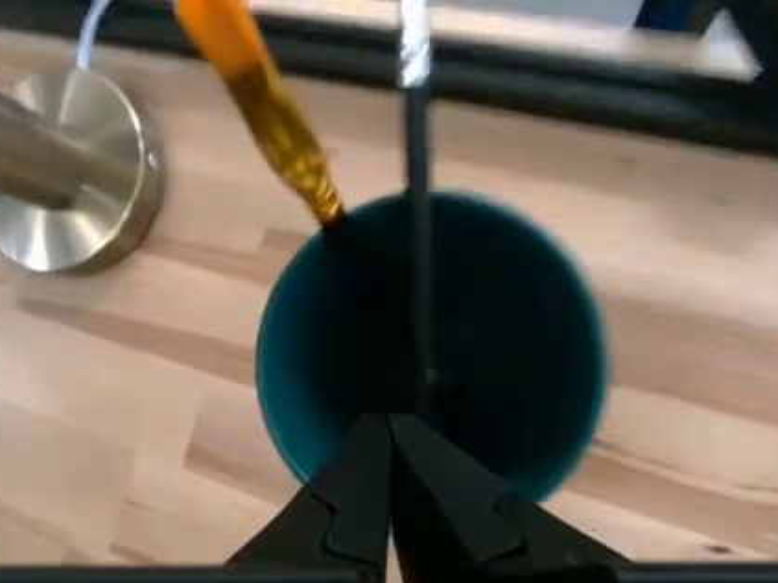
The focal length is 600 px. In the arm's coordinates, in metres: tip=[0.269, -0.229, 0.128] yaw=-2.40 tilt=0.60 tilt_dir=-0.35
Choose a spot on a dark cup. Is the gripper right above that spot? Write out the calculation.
Dark cup: pixel (329, 325)
Going straight down, the gripper lands at: (466, 431)
Error right in the picture ≈ -0.030 m
Error up in the picture ≈ 0.030 m
Picture right, in the arm's axes = (cos(yaw), sin(yaw)) = (cos(-2.40), sin(-2.40)) = (-0.737, -0.675)
Picture up, in the arm's axes = (-sin(yaw), cos(yaw)) = (0.675, -0.737)
Move = error right × picture right + error up × picture up = -0.030 × (-0.737, -0.675) + 0.030 × (0.675, -0.737) = (0.042, -0.002) m
New position = tip + move = (0.269, -0.229) + (0.042, -0.002) = (0.311, -0.231) m
Distance to move = √(0.042² + (-0.002)²) = 0.042 m
Lined up (within 0.02 m)? 0.042 ≥ 0.02, so no
